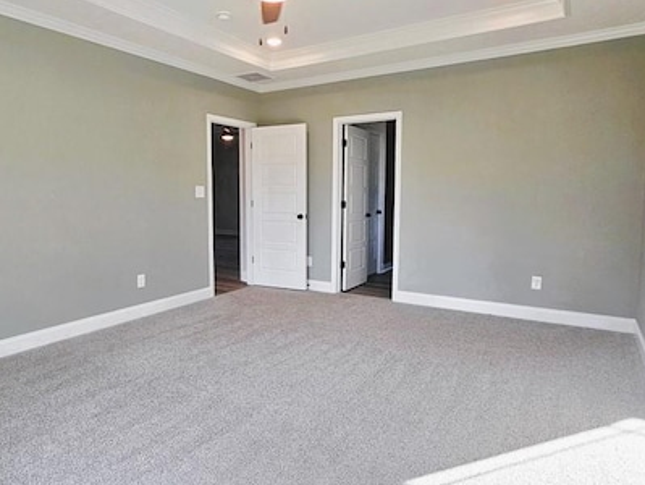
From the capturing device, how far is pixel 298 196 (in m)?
5.53

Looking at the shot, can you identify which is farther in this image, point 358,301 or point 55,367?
point 358,301

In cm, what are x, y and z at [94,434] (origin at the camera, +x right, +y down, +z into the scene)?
(-120, 100, 232)

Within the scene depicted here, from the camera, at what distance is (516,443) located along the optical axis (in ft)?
7.72

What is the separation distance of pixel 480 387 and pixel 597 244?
2.07 meters

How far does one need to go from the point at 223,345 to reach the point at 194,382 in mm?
710

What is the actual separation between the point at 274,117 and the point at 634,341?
4430 millimetres

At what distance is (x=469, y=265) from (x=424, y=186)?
96cm

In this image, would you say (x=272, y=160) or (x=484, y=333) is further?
(x=272, y=160)

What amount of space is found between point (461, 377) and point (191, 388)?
5.93ft

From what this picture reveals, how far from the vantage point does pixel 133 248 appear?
428 cm

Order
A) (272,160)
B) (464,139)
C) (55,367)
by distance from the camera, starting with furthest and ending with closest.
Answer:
(272,160), (464,139), (55,367)

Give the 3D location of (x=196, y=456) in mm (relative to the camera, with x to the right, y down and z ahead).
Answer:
(-615, 1028, 2156)

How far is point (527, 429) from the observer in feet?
8.19

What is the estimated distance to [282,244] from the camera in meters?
5.72

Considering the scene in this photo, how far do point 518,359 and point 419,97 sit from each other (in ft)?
9.20

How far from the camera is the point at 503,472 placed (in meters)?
2.11

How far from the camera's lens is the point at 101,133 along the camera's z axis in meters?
3.89

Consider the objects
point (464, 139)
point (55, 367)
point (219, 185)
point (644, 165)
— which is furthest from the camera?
point (219, 185)

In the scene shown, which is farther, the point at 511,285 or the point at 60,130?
the point at 511,285

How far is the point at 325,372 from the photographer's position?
3.17 m

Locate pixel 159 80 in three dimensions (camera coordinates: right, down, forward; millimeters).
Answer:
(-1673, -1658, 4388)

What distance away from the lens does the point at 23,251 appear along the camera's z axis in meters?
3.38
